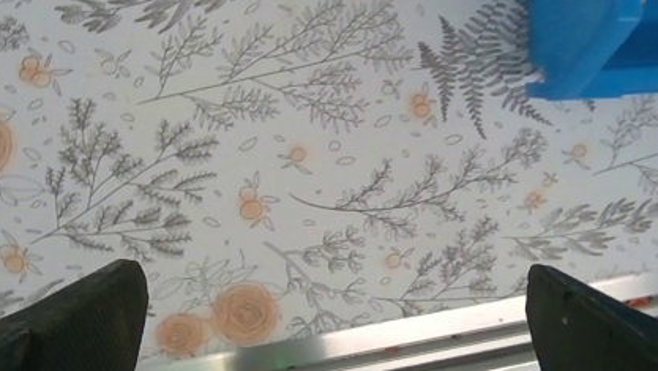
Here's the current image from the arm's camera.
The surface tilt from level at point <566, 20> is 83 degrees.
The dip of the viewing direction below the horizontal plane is 77 degrees.
